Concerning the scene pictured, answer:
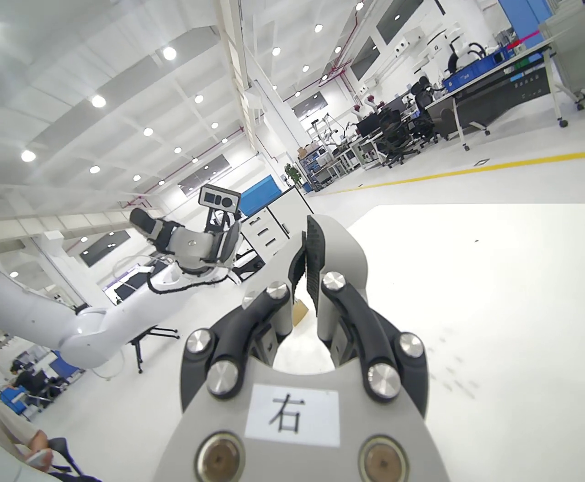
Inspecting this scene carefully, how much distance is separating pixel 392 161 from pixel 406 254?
444.3 centimetres

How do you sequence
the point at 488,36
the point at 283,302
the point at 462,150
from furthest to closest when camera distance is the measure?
the point at 488,36 → the point at 462,150 → the point at 283,302

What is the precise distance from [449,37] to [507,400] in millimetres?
4383

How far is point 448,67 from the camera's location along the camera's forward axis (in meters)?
2.97

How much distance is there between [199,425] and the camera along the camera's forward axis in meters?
0.05

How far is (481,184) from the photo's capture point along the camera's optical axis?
1808 mm

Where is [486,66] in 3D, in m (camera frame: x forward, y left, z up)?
(2.037, -1.859, 1.644)

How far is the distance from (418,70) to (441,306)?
4.81 meters

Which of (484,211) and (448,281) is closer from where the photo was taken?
(448,281)

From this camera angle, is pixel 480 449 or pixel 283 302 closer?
pixel 283 302

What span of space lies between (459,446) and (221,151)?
6686 millimetres

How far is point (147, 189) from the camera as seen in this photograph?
18.077 ft

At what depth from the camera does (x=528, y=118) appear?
2274 millimetres

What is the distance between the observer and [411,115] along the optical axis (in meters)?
4.13

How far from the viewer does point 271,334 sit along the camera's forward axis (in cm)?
8.3

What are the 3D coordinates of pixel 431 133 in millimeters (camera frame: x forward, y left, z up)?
(3959, -2426, 1788)

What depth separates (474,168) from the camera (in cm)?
212.3

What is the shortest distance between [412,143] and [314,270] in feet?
17.31

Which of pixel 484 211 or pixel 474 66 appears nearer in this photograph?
pixel 484 211

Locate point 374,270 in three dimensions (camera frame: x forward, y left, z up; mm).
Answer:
(414, -143, -74)

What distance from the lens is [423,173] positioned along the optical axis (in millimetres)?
2896

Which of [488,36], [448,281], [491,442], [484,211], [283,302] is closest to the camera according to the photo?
[283,302]

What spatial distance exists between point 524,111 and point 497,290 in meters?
3.80
